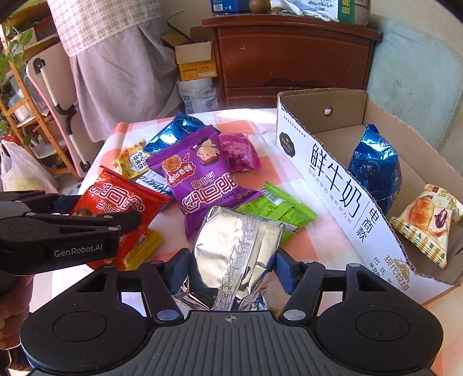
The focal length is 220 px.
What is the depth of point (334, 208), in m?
0.219
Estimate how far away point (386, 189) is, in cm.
16.6
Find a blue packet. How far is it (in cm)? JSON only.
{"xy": [376, 168], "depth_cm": 15.7}
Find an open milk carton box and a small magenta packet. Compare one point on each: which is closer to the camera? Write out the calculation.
Open milk carton box: pixel (332, 173), depth ≈ 20.0 cm
Small magenta packet: pixel (240, 149), depth ≈ 26.6 cm
Comparison: 20.0 < 26.6
Closer: open milk carton box
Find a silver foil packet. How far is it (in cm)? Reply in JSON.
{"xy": [234, 249], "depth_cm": 12.9}
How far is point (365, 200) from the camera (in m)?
0.162
